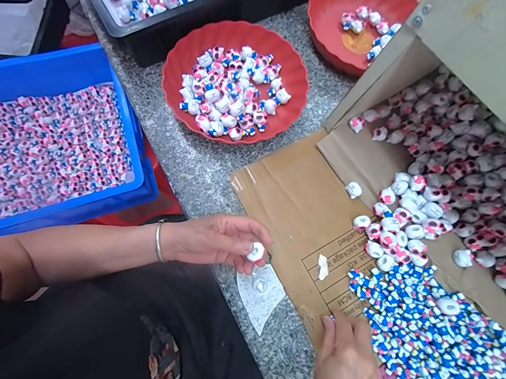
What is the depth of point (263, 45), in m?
0.409
